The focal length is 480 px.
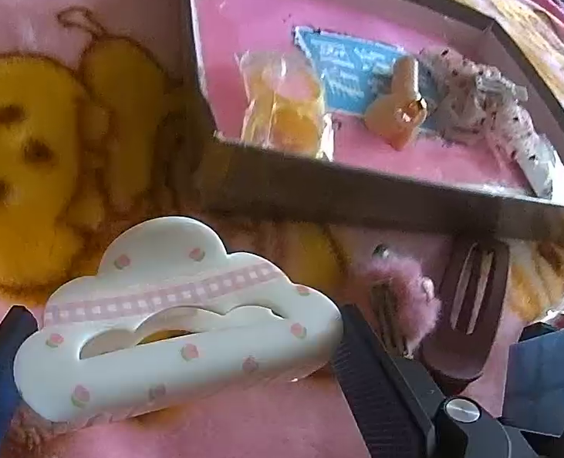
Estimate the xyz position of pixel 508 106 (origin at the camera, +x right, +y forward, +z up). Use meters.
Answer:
(0.159, 0.293, 0.079)

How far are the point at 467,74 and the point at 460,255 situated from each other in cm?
14.5

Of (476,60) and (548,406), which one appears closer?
(548,406)

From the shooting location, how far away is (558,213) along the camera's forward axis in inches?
9.60

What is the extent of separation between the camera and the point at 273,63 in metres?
0.236

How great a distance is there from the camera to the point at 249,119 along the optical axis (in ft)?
0.682

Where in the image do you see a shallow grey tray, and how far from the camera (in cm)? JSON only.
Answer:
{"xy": [375, 206], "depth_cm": 20.2}

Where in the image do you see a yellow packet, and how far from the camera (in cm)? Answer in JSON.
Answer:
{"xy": [282, 106], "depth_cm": 21.7}

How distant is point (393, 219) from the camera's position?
215 mm

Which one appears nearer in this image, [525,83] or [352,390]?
[352,390]

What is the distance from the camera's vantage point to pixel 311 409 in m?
0.166

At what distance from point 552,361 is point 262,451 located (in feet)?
0.338

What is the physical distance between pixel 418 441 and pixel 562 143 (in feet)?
1.130

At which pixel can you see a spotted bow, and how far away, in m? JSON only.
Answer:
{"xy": [483, 98], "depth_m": 0.295}

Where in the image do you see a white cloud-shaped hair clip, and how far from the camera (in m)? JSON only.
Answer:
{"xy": [174, 337], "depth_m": 0.101}

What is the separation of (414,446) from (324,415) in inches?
3.84

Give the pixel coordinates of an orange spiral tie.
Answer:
(398, 106)

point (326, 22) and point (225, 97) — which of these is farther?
point (326, 22)

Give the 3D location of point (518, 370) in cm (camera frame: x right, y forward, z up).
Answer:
(8.7, 15.1, -5.1)

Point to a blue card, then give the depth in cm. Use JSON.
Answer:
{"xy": [344, 63], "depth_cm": 28.8}

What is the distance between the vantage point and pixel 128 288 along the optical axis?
100mm

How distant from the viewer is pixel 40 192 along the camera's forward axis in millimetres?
158

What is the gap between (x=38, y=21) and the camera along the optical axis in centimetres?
20.9
